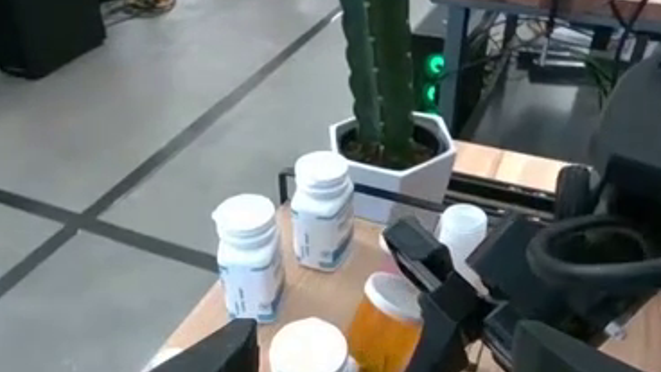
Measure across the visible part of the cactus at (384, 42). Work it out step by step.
Actual size ≈ 6.0 cm
Endpoints: (348, 47), (409, 39)
Size in pixels = √((409 − 348)² + (47 − 39)²) = 62 px
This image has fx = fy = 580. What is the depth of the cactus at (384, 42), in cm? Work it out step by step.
Depth = focal length × actual size / size in pixels = 580 × 6.0 / 62 = 56.1 cm
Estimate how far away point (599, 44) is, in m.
2.488
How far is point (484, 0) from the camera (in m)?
1.629
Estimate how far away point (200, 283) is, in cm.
188.5
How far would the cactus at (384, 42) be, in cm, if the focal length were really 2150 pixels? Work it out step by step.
Depth = focal length × actual size / size in pixels = 2150 × 6.0 / 62 = 208.1 cm
